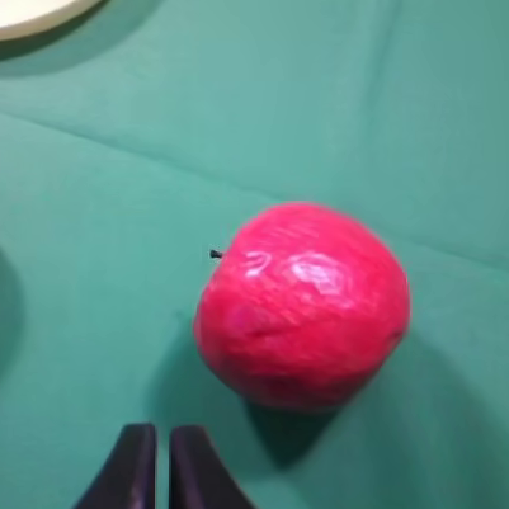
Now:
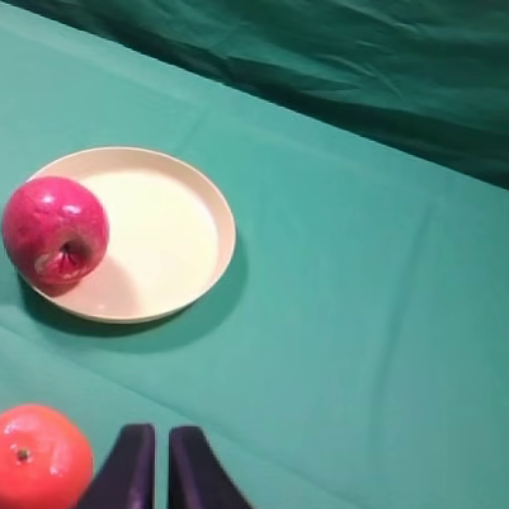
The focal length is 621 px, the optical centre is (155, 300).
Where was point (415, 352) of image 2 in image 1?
out of view
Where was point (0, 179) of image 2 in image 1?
out of view
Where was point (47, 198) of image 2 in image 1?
out of view
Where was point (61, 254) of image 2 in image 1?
out of view
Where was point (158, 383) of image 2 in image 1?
[64, 106]
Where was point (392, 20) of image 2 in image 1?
out of view
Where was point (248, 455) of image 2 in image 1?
[186, 176]
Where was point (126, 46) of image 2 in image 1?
out of view
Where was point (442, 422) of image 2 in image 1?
[469, 80]
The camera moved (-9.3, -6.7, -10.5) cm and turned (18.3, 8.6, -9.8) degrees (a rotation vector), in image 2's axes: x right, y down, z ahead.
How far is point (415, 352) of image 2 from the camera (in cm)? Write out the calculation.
Same point in image 1: out of view, so can't triangulate
Depth by eye ≈ 48.3 cm
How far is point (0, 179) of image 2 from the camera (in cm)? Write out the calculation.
Same point in image 1: out of view, so can't triangulate
Depth by eye ≈ 55.5 cm
